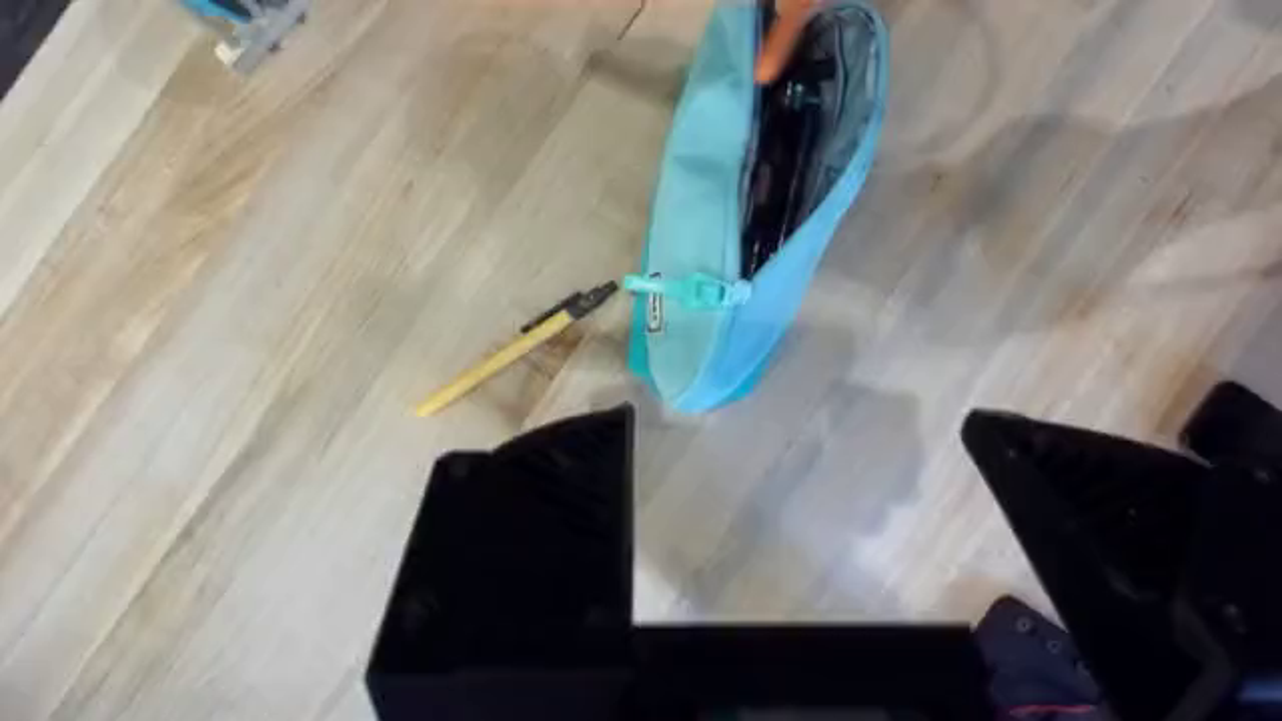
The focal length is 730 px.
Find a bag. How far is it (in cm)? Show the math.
Pixel: (768, 153)
Opposite edges: (661, 173), (836, 225)
Span in the image = sqrt((836 - 661)^2 + (225 - 173)^2) = 183 px
Real span ≈ 9.7 cm
Depth = focal length * real span / span in the image = 730 * 9.7 / 183 = 38.7 cm
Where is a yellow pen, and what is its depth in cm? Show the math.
Pixel: (581, 303)
Opposite edges: (417, 410), (612, 283)
Span in the image = sqrt((612 - 417)^2 + (410 - 283)^2) = 233 px
Real span ≈ 14.2 cm
Depth = focal length * real span / span in the image = 730 * 14.2 / 233 = 44.5 cm
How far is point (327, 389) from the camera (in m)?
0.457
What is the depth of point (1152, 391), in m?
0.424
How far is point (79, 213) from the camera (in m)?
0.474
